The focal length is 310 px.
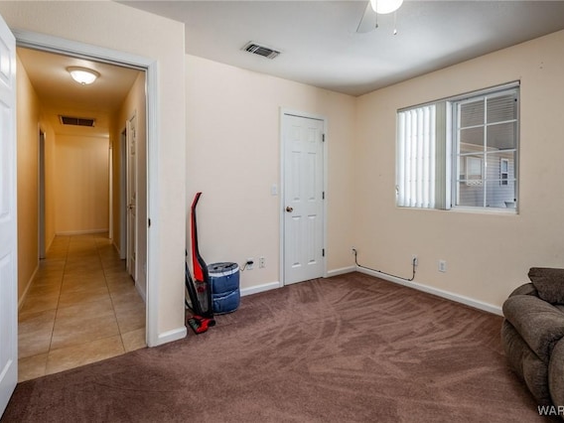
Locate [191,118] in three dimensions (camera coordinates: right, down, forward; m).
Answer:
(-0.91, -0.93, 3.11)

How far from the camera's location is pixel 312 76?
3.69m

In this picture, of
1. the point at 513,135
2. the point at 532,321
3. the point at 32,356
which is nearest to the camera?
the point at 532,321

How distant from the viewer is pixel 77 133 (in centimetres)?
730

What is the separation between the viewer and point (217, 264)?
321cm

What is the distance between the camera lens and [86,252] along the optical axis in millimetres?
5737

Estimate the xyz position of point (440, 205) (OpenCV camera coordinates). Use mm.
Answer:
(1805, -74, 3603)

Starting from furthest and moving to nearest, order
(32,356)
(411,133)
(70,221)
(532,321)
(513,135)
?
(70,221) → (411,133) → (513,135) → (32,356) → (532,321)

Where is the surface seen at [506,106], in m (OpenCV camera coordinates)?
(2.19, -1.02, 3.10)

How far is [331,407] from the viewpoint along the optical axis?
174 cm

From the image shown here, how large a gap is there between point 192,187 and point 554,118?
130 inches

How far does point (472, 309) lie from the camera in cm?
318

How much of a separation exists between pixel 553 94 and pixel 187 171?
3.34 m

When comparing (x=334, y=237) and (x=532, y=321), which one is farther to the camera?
(x=334, y=237)

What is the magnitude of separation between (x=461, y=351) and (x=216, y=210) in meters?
2.49

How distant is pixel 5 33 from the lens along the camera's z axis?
1665 mm

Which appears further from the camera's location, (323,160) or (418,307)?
(323,160)

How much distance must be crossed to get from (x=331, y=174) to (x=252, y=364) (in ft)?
9.18

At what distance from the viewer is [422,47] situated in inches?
115

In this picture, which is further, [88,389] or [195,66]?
[195,66]

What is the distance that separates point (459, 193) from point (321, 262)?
184 cm

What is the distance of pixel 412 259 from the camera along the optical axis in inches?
152

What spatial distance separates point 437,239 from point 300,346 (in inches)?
83.8
